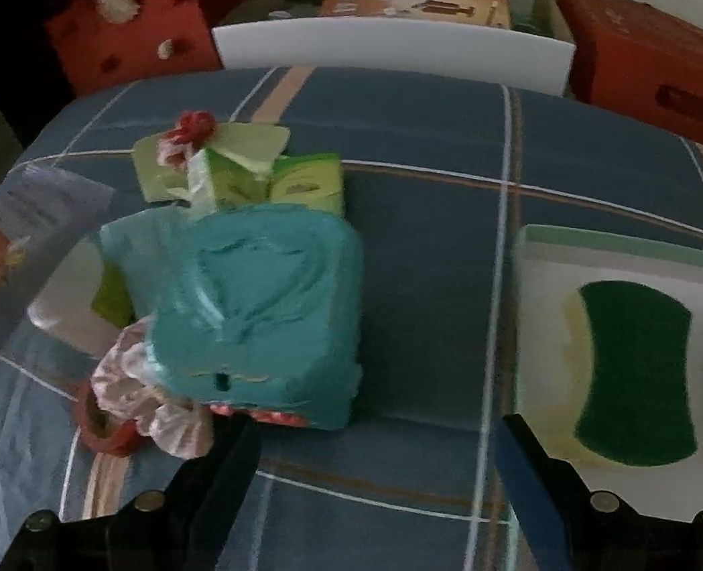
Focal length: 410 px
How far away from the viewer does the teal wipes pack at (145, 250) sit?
roughly 22.9 cm
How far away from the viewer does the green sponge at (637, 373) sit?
roughly 16.4 cm
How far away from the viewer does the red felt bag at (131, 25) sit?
roughly 41.5 cm
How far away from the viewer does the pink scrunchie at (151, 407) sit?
roughly 18.6 cm
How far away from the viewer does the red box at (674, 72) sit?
roughly 33.7 cm
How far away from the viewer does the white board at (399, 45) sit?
roughly 38.3 cm
